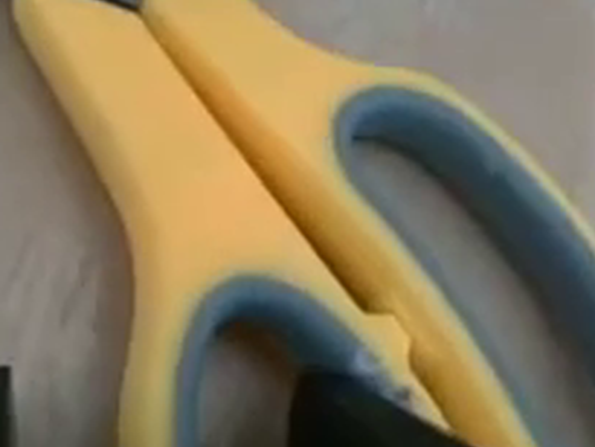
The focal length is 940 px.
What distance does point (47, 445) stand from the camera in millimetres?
103

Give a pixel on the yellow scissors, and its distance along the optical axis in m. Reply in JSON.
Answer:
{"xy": [285, 216], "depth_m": 0.110}

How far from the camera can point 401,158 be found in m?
0.123

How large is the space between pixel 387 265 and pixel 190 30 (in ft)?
0.114

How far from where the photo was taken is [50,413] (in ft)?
0.340

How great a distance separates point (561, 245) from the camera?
0.122 meters

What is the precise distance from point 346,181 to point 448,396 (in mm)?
26

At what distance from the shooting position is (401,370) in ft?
0.351

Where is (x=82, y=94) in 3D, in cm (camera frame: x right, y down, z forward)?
(-2.4, -1.5, 10.6)

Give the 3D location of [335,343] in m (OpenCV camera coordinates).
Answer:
(0.003, 0.013, 0.105)

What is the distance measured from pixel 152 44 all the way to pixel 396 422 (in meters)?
0.050

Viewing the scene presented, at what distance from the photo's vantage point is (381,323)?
0.108 metres

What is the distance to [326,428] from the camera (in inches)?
3.80

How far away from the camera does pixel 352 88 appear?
0.379ft
